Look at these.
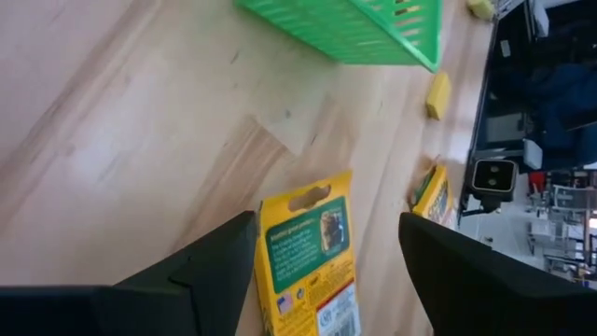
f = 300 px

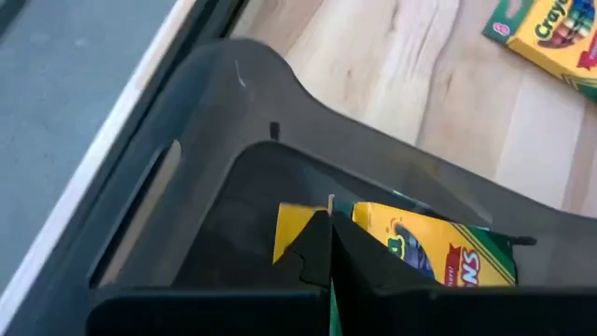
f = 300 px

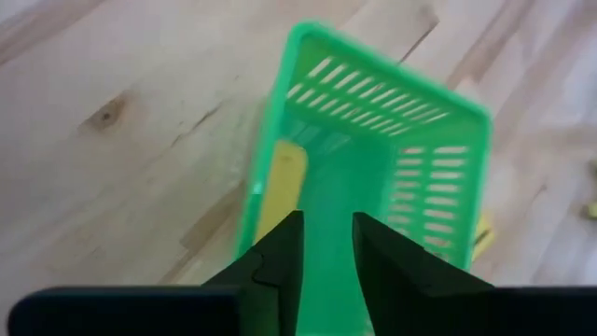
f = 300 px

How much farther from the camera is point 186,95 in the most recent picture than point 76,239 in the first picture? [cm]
4.8 centimetres.
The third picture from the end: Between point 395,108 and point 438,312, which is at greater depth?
Point 395,108.
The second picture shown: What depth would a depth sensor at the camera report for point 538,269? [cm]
16.7 centimetres.
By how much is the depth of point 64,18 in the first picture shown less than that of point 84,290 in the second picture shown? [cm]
5.7 centimetres.
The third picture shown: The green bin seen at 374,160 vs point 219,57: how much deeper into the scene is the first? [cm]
3.7 centimetres.
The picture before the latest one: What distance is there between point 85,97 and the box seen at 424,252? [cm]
20.0 centimetres.
